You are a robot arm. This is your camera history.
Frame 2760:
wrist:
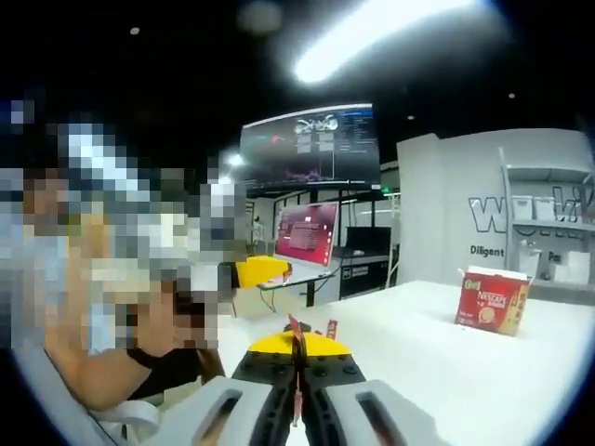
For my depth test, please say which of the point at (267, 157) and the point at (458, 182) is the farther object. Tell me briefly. The more distant is the point at (458, 182).
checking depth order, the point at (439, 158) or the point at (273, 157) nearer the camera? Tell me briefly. Closer: the point at (273, 157)
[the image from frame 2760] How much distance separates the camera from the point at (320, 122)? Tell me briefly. Roughly 0.658 m.
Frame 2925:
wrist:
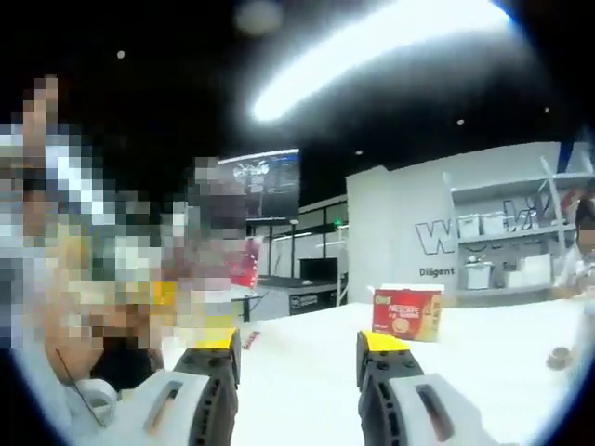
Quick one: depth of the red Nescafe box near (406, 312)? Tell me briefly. That's 0.528 m.
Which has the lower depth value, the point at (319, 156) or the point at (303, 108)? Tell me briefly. The point at (303, 108) sits closer.
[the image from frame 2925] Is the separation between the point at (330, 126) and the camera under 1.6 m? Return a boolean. false
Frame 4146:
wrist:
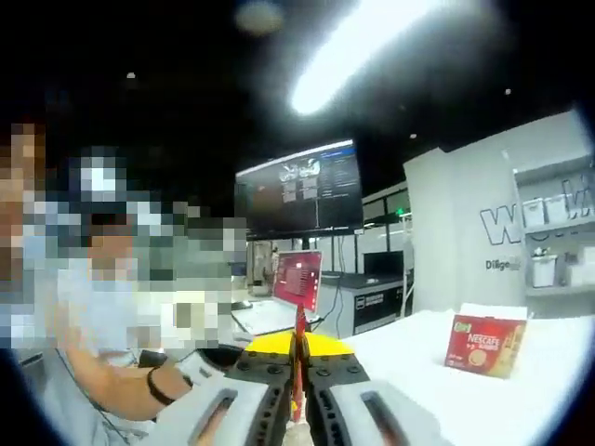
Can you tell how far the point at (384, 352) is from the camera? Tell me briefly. About 0.566 m.
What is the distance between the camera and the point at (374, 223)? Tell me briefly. 4.107 m or so.
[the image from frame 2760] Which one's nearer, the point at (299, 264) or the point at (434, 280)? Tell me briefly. The point at (299, 264) is the nearer one.
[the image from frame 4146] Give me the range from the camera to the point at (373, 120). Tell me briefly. I'd estimate 1.875 m.
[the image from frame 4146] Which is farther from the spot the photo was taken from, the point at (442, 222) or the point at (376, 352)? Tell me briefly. The point at (442, 222) is more distant.
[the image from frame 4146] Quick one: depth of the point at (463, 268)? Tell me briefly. About 1.864 m.
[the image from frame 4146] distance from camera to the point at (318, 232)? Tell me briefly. It's about 0.713 m away.
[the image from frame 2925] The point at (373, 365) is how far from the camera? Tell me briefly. Somewhere near 0.066 m.
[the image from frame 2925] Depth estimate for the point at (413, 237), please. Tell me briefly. It's roughly 2.507 m from the lens.
